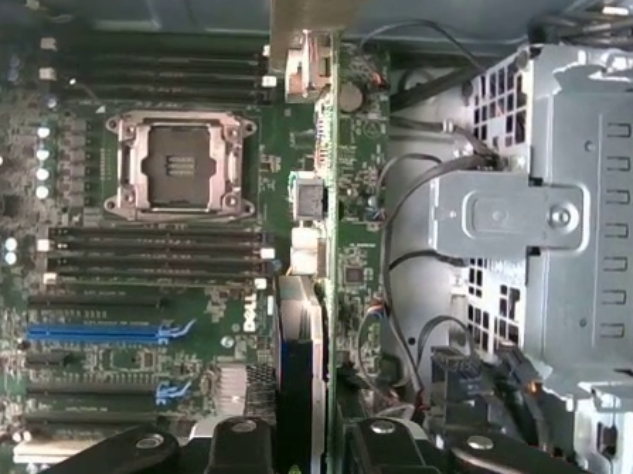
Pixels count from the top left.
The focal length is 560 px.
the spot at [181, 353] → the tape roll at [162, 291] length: not in frame
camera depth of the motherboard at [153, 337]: 0.372 m
